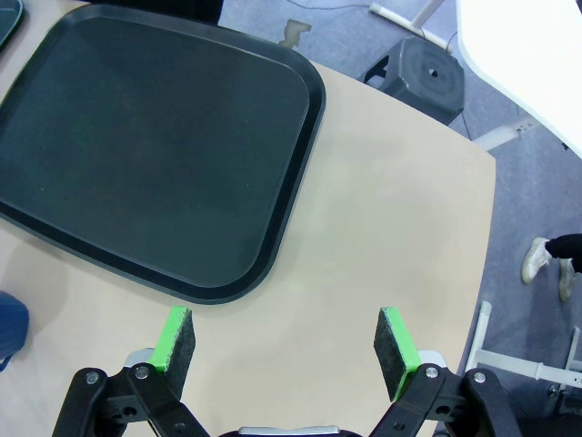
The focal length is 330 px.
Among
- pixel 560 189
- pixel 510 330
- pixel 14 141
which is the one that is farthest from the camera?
pixel 560 189

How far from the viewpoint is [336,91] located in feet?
1.091

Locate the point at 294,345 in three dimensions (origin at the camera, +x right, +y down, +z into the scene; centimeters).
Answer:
(0.2, 11.0, 29.5)

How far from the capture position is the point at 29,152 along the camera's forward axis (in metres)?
0.254

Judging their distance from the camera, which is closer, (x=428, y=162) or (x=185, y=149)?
(x=185, y=149)

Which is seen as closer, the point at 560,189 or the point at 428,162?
the point at 428,162

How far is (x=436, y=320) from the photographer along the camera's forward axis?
0.329m

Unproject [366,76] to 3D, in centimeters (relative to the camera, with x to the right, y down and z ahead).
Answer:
(30.5, -61.5, 121.5)

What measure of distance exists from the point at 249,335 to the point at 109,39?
0.350 meters

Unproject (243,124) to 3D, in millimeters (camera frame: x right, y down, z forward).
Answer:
(-47, -99, 304)

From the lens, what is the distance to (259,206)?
29.9 cm

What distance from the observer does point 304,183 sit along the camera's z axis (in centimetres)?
31.4

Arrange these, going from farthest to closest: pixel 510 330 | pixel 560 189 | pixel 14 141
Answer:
pixel 560 189 → pixel 510 330 → pixel 14 141

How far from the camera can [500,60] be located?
0.405 meters

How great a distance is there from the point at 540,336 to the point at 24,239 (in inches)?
80.30

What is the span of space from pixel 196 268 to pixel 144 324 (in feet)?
0.238

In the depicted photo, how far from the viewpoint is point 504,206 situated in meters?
1.366

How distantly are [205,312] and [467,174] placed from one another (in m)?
0.334

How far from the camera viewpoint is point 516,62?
1.372ft

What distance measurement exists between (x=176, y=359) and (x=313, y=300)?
0.662 feet

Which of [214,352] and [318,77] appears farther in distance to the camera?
[318,77]

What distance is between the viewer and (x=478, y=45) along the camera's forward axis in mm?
396

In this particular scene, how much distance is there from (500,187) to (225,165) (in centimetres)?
153.5
